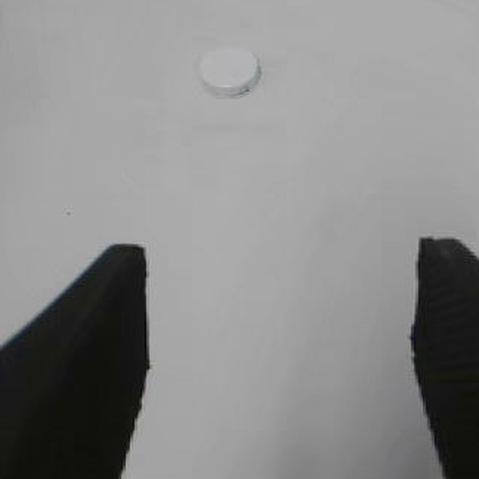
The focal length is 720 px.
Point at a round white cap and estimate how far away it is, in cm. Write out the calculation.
Location: (229, 70)
Edges: (200, 72), (260, 72)
Size in pixels = 260 - 200 = 60 px
Actual size ~ 4.0 cm
Depth = focal length * actual size / size in pixels = 720 * 4.0 / 60 = 48.0 cm
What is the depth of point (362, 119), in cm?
46.0
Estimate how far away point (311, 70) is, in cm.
48.9
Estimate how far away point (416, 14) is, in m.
0.52
